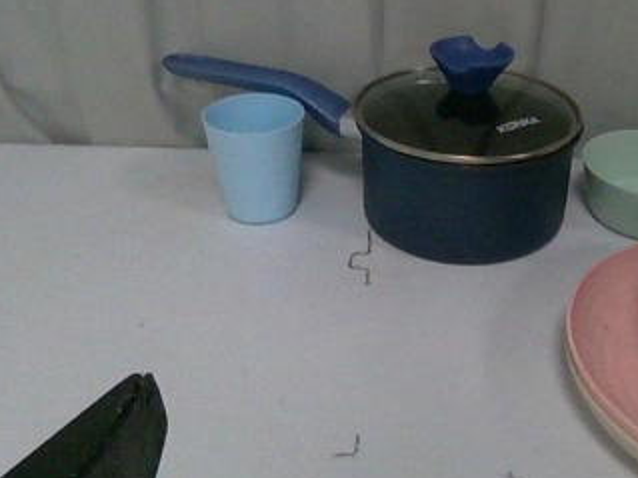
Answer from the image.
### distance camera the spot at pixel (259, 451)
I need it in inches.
About 17.1 in.

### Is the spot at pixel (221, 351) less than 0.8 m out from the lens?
Yes.

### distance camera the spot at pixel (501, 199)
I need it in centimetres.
Approximately 53.7 cm.

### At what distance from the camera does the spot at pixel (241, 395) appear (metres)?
Around 0.471 m.

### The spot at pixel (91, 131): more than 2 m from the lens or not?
No.

